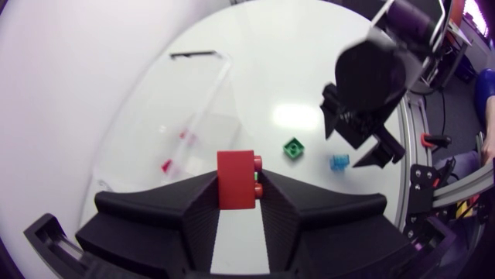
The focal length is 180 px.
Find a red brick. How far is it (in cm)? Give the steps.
Position in the image: (236, 180)
Opposite edges: (238, 150), (240, 209)
Apparent span = √((240 − 238)² + (209 − 150)²) = 59 px
Actual span ≈ 3.3 cm
Depth = focal length × actual span ÷ apparent span = 180 × 3.3 ÷ 59 = 10.1 cm
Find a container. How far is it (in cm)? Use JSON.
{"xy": [203, 109], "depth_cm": 21.8}
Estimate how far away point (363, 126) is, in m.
0.195
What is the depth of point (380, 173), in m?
0.266
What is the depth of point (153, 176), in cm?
39.2
